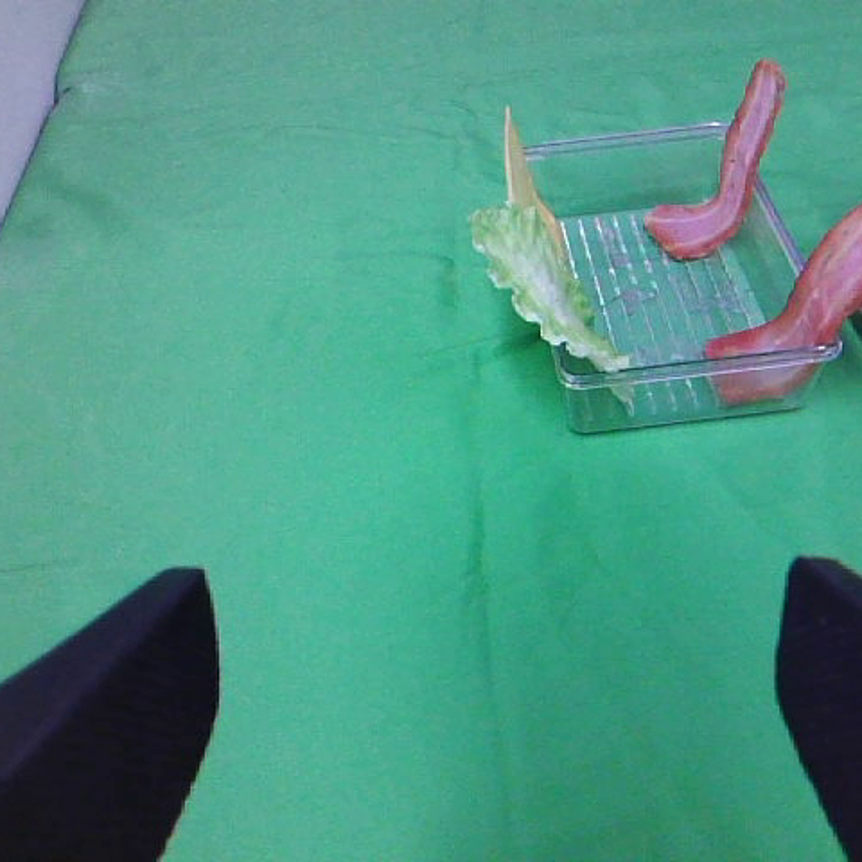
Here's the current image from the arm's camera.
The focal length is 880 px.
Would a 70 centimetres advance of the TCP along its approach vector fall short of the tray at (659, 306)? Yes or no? no
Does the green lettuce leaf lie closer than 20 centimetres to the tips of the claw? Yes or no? no
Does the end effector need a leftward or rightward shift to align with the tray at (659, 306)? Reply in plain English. I'm going with right.
